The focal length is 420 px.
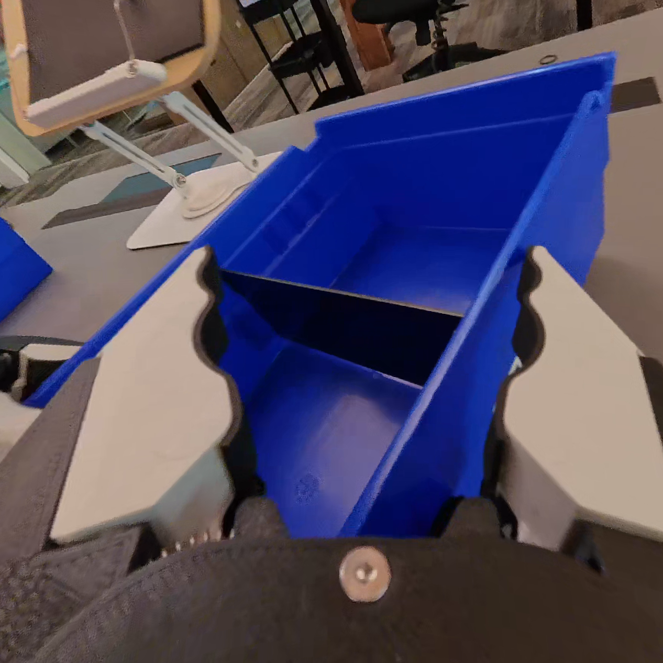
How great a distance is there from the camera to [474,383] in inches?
5.20

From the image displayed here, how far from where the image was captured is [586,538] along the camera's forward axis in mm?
60

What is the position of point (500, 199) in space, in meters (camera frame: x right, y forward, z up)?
(0.110, 0.254, 0.086)

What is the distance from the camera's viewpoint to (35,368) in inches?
10.33

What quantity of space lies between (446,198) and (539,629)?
27.5 cm

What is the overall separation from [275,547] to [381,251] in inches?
11.30

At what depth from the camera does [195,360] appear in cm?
8.8

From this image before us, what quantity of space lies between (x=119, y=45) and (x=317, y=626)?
50.2cm

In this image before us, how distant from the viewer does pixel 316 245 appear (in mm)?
315

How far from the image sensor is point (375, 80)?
95.77 inches

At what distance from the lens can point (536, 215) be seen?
5.34 inches

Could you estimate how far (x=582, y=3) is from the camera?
137.3 cm

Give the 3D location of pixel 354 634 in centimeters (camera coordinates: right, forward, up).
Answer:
(0.3, 4.9, -3.1)

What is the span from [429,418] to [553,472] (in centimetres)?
5.1

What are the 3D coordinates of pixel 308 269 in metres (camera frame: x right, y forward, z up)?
(-0.015, 0.316, 0.049)

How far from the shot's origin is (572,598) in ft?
0.161
